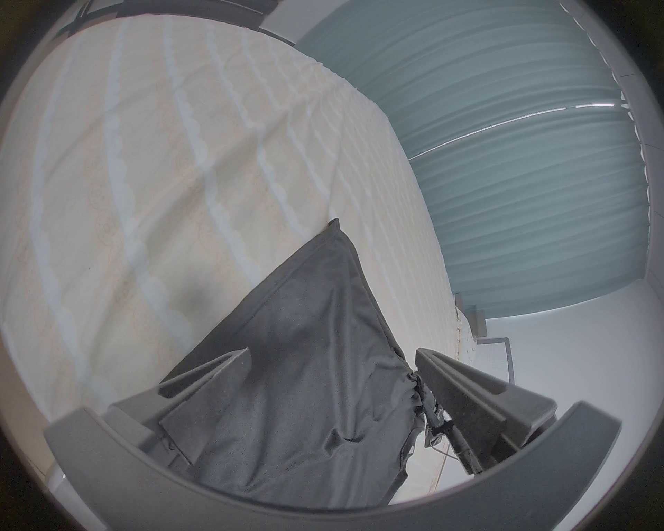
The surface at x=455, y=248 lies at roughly 136.0 cm from the camera.
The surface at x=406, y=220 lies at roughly 56.9 cm from the camera.
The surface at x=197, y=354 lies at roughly 10.5 cm from the camera.
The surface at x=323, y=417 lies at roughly 17.0 cm from the camera.
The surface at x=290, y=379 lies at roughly 15.3 cm from the camera.
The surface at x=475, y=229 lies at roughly 119.3 cm from the camera.
